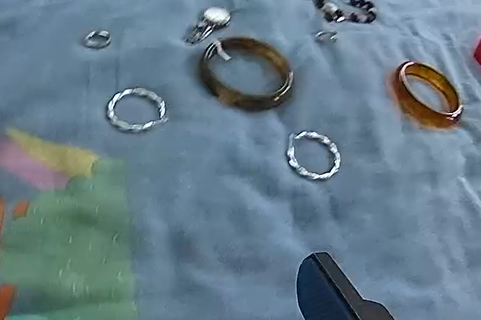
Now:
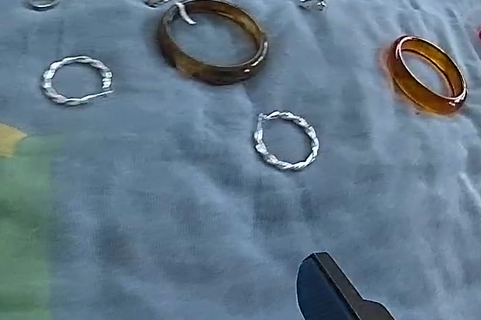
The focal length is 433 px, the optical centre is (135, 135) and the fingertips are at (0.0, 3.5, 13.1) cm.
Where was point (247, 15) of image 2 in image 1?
[274, 50]
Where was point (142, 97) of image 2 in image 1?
[193, 123]
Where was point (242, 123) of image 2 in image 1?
[276, 142]
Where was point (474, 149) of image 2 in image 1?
[471, 157]
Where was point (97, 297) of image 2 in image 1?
[173, 288]
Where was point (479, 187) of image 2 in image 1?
[476, 188]
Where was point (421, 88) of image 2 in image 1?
[422, 107]
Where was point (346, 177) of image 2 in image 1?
[364, 184]
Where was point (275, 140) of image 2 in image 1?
[304, 156]
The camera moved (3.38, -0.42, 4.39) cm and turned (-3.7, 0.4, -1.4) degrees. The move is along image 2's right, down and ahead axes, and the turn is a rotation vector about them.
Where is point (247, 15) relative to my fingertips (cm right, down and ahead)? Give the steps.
Match in image 1: (274, 50)
Lens distortion: too large to triangulate
Depth ~ 28.9 cm
Right of the camera ~ 7.9 cm
Down from the camera ~ -8.4 cm
Offset = (right, down, depth) - fingertips = (7.9, -8.4, 28.9) - (0.0, 3.5, 13.1) = (7.9, -11.9, 15.8) cm
If I closed now, would that point be between the fingertips? no
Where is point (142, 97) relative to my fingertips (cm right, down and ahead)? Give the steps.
Match in image 1: (193, 123)
Lens distortion: small
With the camera's turn undone = (193, 123) rotated by (3.7, -0.4, 1.4) degrees = (191, 96)
Parallax in x = 191 - 142 = 49 px
Pixels from centre = 191 - 135 = 56 px
Depth = (focal length * move right - pixels from centre * move ahead) / parallax = (433 * 3.38 - 56 * 4.39) / 49 = (1463.54 - 245.84) / 49 = 1217.7 / 49 = 24.9 cm
Right of the camera = (x - centre x) * depth / focal length = (142 - 135) * 24.9 / 433 = 0.4 cm
Down from the camera = (y - centre y) * depth / focal length = (97 - 135) * 24.9 / 433 = -2.2 cm
Offset = (right, down, depth) - fingertips = (0.4, -2.2, 24.9) - (0.0, 3.5, 13.1) = (0.4, -5.7, 11.8) cm
If I closed now, would that point be between the fingertips? no
